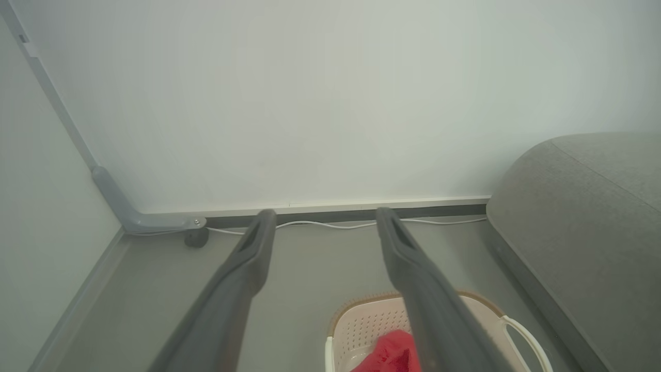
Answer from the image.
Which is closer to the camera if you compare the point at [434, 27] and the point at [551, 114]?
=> the point at [434, 27]
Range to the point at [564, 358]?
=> 17.7 inches
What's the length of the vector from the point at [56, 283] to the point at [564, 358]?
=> 37.8 inches
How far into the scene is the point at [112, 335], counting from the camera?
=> 19.0 inches
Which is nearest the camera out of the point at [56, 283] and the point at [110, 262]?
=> the point at [56, 283]
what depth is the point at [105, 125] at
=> 19.9 inches
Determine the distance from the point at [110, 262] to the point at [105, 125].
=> 12.9 inches
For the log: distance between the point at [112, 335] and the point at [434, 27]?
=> 34.2 inches
